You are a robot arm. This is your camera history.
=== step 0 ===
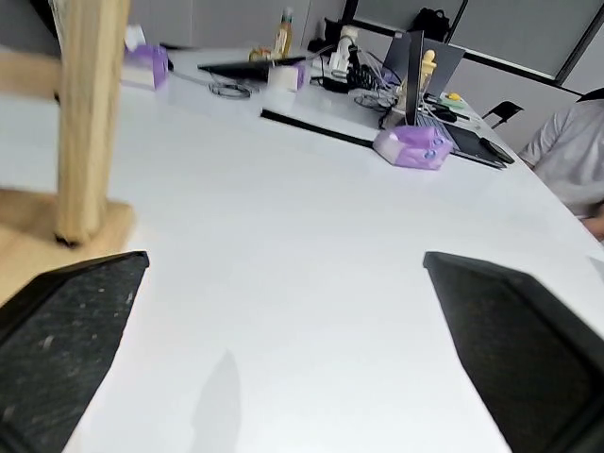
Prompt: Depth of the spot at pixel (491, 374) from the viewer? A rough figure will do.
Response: About 7 cm.

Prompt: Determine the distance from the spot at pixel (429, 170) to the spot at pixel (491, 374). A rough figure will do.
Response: About 54 cm.

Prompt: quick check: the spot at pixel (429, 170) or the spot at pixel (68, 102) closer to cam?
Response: The spot at pixel (68, 102).

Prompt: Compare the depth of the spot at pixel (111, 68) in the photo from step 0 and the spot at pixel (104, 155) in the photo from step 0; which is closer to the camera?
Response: The spot at pixel (111, 68) in the photo from step 0.

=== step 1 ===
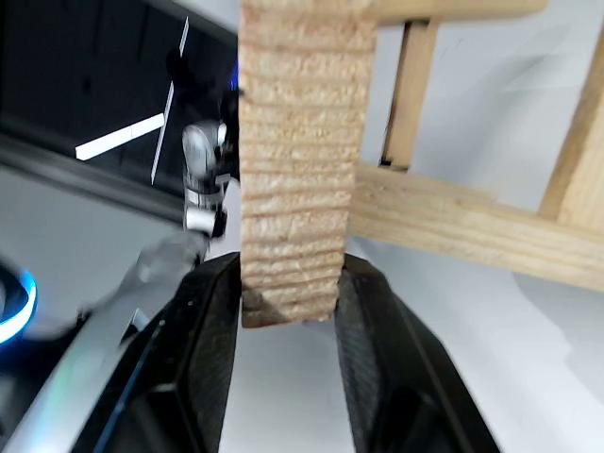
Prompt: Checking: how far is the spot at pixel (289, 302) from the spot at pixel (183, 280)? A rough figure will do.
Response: About 3 cm.

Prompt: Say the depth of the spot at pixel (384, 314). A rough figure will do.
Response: About 6 cm.

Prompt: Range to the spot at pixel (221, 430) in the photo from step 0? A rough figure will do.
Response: About 15 cm.

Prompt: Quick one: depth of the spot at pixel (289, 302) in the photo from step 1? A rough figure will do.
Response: About 8 cm.

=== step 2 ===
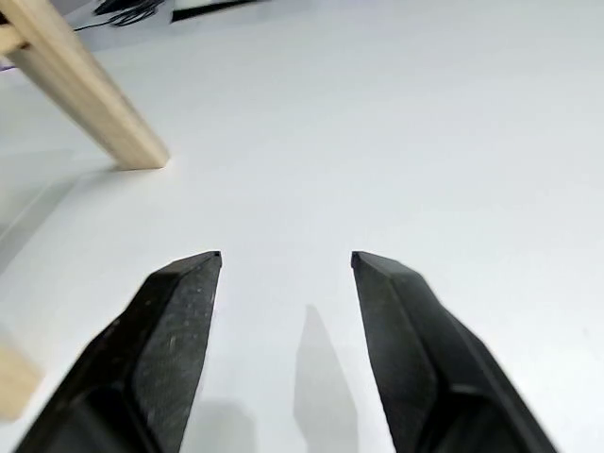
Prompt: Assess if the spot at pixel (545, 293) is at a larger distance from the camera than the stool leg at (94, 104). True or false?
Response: False.

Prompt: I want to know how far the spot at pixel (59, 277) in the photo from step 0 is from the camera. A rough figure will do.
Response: About 7 cm.

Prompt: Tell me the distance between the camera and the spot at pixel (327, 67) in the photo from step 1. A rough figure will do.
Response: About 7 cm.

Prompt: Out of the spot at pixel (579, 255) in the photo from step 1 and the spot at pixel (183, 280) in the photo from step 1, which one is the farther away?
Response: The spot at pixel (579, 255) in the photo from step 1.

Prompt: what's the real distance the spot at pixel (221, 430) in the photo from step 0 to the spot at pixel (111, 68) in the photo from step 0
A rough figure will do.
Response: About 20 cm.

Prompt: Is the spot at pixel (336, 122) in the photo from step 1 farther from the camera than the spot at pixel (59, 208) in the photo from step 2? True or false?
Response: False.

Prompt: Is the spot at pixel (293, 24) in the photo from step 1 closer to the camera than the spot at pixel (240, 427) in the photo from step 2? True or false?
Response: True.

